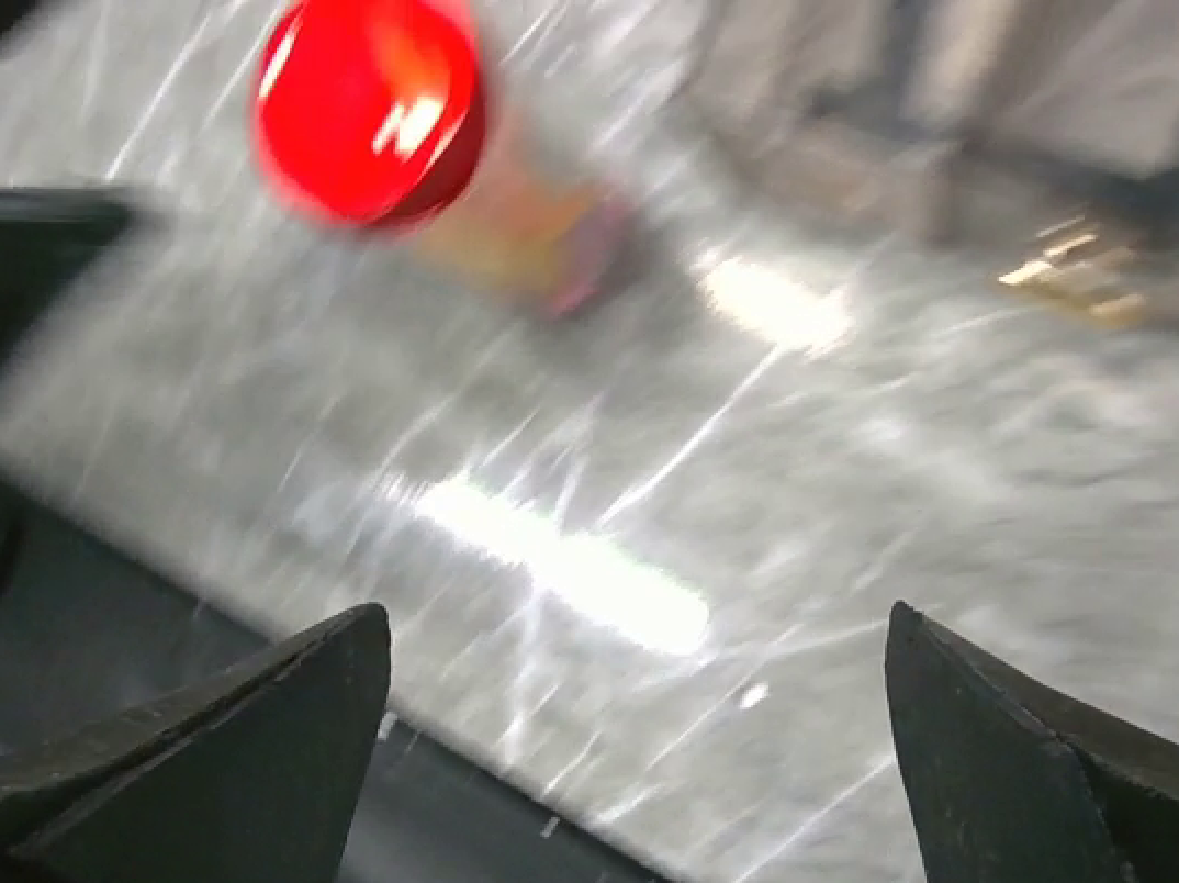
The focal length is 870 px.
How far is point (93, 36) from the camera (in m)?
0.391
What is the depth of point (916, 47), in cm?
28.5
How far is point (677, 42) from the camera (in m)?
0.310
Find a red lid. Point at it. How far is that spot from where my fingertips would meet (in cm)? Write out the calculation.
Where the fingertips would meet: pixel (630, 630), depth ≈ 14.9 cm
Red lid: pixel (369, 88), depth ≈ 20.3 cm
Ahead = object depth - fingertip depth = 20.3 - 14.9 = 5.4 cm
Right of the fingertips ≈ -6.4 cm
Down from the fingertips ≈ -12.1 cm
Distance = √(ahead² + right² + down²) = √(5.4² + (-6.4)² + (-12.1)²) = 14.7 cm
